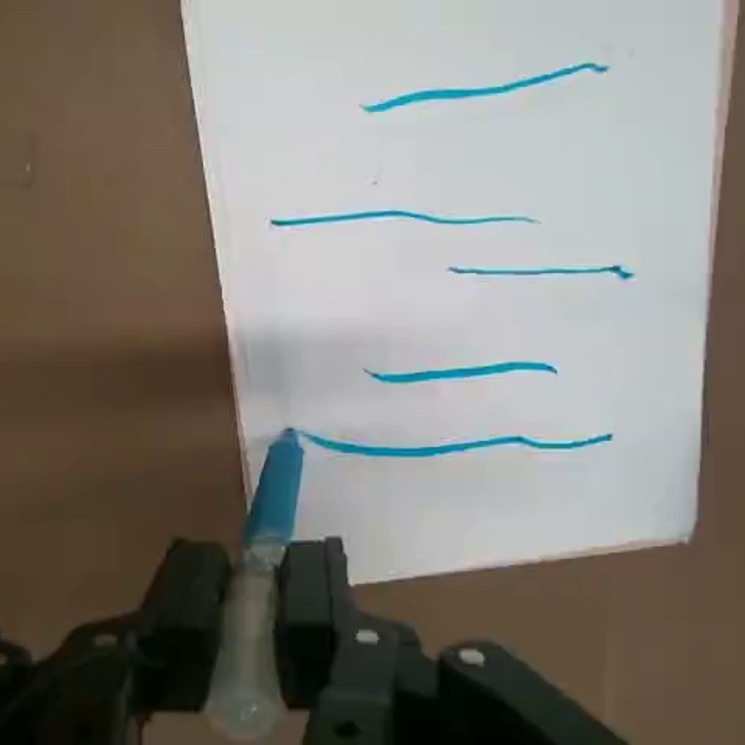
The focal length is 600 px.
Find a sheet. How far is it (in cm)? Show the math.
Position in the image: (477, 514)
Opposite edges: (222, 291), (708, 291)
Apparent size = 708 - 222 = 486 px
Real size ≈ 22.1 cm
Depth = focal length · real size / apparent size = 600 · 22.1 / 486 = 27.3 cm
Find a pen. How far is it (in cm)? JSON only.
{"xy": [277, 494], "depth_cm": 19.7}
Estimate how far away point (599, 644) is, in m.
0.318
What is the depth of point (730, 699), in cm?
33.5
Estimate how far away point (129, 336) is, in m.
0.259
